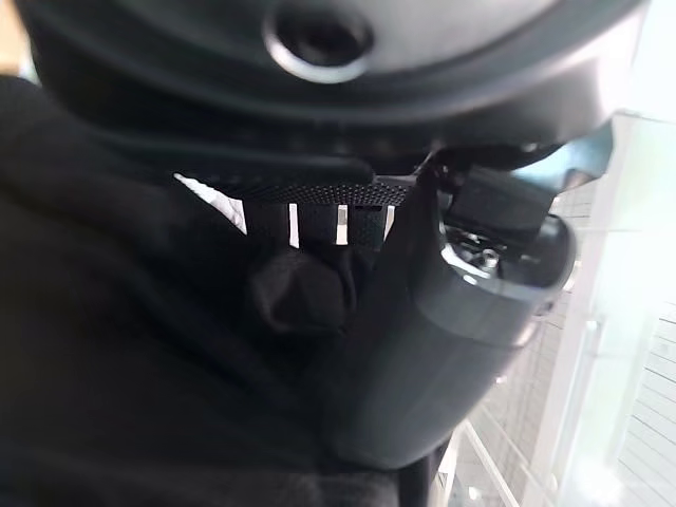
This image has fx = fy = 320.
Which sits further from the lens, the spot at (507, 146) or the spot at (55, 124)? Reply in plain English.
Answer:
Depth comparison of the spot at (55, 124) and the spot at (507, 146): the farther is the spot at (55, 124).
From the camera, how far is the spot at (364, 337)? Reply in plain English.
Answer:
The estimated depth of the spot at (364, 337) from the camera is 7.7 cm.
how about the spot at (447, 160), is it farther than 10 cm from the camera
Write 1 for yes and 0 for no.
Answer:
0
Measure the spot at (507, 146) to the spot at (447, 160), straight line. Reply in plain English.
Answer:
A straight line from the spot at (507, 146) to the spot at (447, 160) would be 1.1 cm long.
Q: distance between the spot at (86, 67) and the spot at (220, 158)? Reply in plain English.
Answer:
Between the spot at (86, 67) and the spot at (220, 158), the distance is 2.3 cm.
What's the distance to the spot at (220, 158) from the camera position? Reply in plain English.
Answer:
The camera is separated from the spot at (220, 158) by 6.3 cm.
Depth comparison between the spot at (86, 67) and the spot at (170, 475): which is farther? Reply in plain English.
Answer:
Of the spot at (86, 67) and the spot at (170, 475), the one farther from the camera is the spot at (170, 475).
